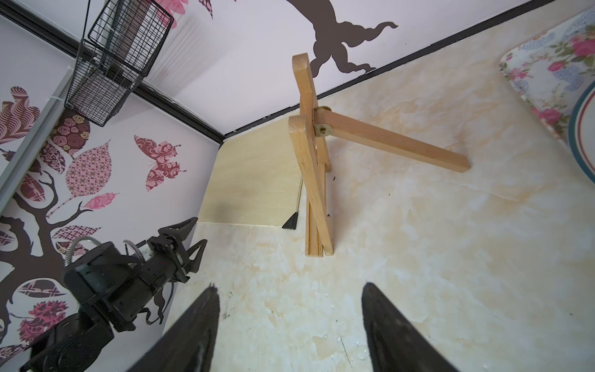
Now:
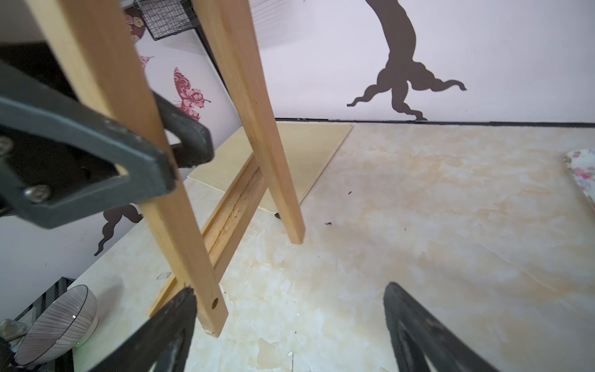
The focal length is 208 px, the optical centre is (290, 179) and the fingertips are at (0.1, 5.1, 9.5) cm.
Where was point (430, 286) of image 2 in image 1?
[423, 238]
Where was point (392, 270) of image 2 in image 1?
[390, 237]
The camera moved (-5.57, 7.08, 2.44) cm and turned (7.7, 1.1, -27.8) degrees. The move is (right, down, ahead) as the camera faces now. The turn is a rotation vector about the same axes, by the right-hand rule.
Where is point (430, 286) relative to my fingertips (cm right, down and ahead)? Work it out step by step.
Same point in image 1: (423, 238)
Lens distortion: small
With the camera's turn undone = (423, 238) rotated by (-7.7, -1.1, 27.8) degrees = (375, 327)
Disparity in x = 375 - 430 = -55 px
Pixels from centre = 375 - 290 = 85 px
Depth = (focal length * move right - pixels from centre * move ahead) / disparity = (208 * (-5.57) - 85 * 2.44) / (-55) = (-1158.56 - 207.4) / (-55) = -1365.96 / (-55) = 24.8 cm
Right of the camera ~ 16.7 cm
Down from the camera ~ 12.0 cm
Offset = (right, down, depth) - fingertips = (16.7, 12.0, 24.8) - (0.1, 5.1, 9.5) = (16.6, 6.9, 15.3) cm
Would the fingertips close on that exact spot? no
